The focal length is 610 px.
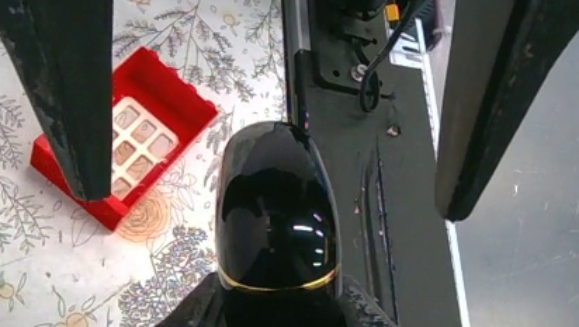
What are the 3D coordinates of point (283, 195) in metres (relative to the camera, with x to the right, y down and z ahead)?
(-0.001, 0.006, 0.107)

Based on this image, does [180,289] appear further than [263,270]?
Yes

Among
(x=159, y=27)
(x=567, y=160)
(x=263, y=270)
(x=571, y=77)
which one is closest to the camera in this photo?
(x=263, y=270)

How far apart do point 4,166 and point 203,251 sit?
128 millimetres

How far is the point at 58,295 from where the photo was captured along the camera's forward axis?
33.6 centimetres

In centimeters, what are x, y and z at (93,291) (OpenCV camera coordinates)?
(-11.4, 7.4, 34.5)

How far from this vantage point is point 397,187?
47.0 cm

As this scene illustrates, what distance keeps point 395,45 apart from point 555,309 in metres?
0.262

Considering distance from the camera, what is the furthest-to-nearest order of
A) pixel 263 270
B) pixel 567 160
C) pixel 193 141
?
pixel 567 160, pixel 193 141, pixel 263 270

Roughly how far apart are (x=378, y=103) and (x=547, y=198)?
18.7cm

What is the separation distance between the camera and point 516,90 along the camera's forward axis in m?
0.106

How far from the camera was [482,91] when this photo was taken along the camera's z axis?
0.109m

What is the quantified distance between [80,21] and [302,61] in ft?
1.222

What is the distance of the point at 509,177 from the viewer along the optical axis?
1.748ft

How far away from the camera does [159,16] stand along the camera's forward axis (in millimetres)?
442

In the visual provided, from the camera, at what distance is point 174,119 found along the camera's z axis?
409 millimetres

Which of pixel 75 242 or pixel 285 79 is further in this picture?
pixel 285 79

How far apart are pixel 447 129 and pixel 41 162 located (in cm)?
27.9

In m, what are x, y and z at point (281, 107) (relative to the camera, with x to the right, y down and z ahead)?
(-0.006, -0.041, 0.457)

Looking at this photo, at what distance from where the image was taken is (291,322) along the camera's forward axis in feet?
0.339

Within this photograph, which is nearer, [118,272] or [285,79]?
[118,272]

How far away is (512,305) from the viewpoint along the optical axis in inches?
18.79

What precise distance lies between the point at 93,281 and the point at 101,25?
25.3 centimetres
